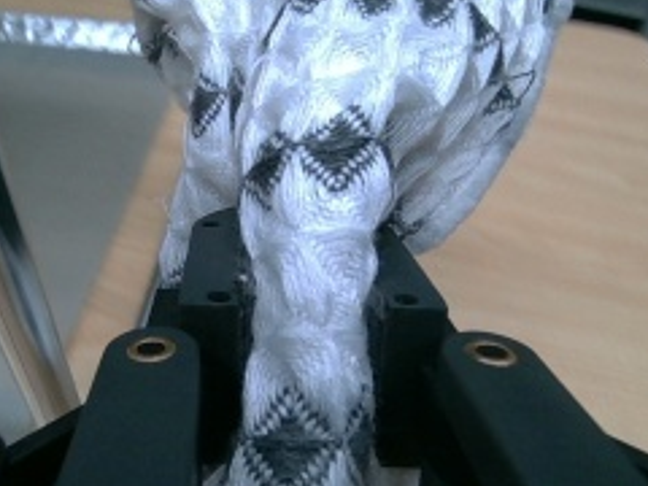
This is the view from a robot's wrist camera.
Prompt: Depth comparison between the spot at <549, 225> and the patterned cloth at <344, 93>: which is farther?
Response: spot at <549, 225>

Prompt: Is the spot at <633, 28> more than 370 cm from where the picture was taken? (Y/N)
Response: N

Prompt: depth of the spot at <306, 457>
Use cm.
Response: 7.5

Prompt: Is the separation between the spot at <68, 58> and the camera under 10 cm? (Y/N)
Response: N

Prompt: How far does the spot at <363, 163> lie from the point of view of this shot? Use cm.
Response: 8.6

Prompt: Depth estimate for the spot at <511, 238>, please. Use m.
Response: 0.261

